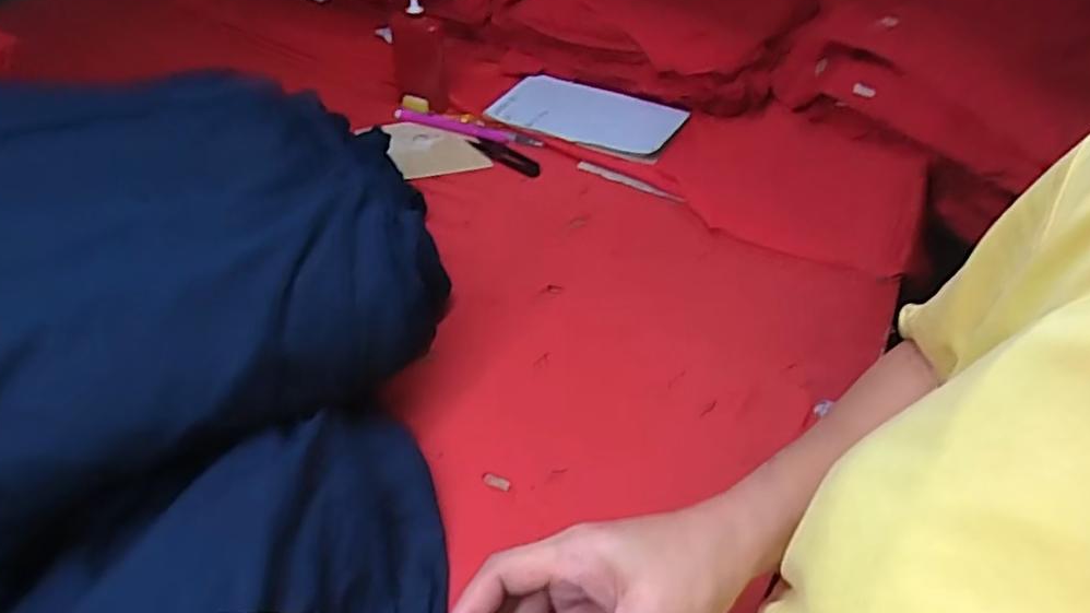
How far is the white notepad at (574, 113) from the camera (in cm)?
77.8
